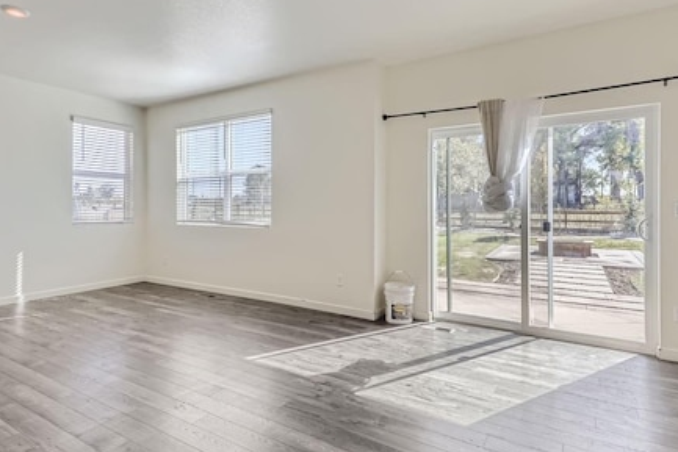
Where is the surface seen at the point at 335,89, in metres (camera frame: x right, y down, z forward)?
(-0.05, -1.46, 4.60)

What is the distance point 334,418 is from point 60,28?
12.0ft

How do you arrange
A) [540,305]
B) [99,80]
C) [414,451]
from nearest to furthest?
1. [414,451]
2. [540,305]
3. [99,80]

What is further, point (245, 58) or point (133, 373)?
point (245, 58)

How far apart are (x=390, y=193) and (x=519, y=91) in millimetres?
1509

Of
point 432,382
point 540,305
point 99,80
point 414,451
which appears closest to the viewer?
point 414,451

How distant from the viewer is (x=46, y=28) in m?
3.38

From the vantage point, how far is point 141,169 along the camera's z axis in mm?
6279

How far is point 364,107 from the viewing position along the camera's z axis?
4.44 meters

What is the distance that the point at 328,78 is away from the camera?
4635 millimetres

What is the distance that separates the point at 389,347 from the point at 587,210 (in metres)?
2.00

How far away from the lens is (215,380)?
282cm

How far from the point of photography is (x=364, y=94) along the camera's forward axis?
4.44m

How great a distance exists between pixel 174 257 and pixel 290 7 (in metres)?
4.15

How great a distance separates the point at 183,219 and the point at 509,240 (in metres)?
4.22

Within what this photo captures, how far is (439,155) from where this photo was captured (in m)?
4.39

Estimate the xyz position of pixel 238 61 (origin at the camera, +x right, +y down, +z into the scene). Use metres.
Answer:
(-1.03, -1.67, 4.28)

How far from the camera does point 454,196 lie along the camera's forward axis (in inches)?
170

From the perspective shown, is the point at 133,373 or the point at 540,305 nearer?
the point at 133,373

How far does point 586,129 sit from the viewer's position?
374cm

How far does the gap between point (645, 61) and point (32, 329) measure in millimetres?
5647

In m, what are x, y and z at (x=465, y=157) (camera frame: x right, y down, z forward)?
(1.21, -0.67, 4.27)

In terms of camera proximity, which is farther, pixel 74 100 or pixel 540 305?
pixel 74 100
